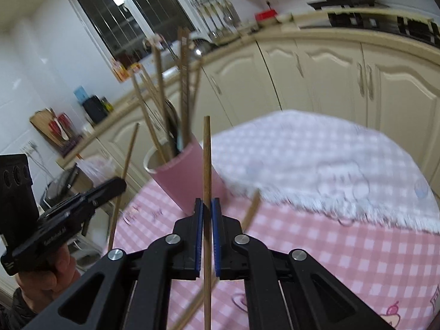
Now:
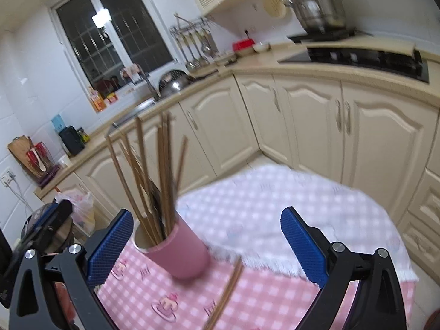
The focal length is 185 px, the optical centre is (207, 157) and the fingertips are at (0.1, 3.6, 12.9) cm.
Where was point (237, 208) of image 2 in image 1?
[257, 146]
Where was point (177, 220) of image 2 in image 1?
[192, 140]
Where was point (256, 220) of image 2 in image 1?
[276, 156]
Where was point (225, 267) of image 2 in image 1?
[242, 203]
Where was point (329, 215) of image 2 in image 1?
[352, 152]
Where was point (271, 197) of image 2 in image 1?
[292, 135]
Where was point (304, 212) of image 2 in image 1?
[327, 148]
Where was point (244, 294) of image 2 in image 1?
[261, 232]
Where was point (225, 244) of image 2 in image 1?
[244, 179]
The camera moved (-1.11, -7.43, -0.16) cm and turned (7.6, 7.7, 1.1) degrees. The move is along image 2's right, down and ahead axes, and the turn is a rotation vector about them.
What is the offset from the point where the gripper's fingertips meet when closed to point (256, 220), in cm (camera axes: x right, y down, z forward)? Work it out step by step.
Same point in image 1: (276, 156)
Lens distortion: too large to triangulate
Depth ≈ 29.9 cm
Right of the camera ≈ 8.4 cm
Down from the camera ≈ 11.0 cm
Offset = (right, down, depth) − fingertips = (8.4, 11.0, 29.9) − (0.1, 3.6, 12.9) = (8.3, 7.4, 17.0) cm
Would closing now pinch that exact spot? no
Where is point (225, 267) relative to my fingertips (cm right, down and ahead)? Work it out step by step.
Same point in image 1: (242, 203)
Lens distortion: too large to triangulate
Depth ≈ 25.2 cm
Right of the camera ≈ 2.8 cm
Down from the camera ≈ 17.4 cm
Offset = (right, down, depth) − fingertips = (2.8, 17.4, 25.2) − (0.1, 3.6, 12.9) = (2.7, 13.8, 12.3) cm
Would closing now pinch that exact spot? no
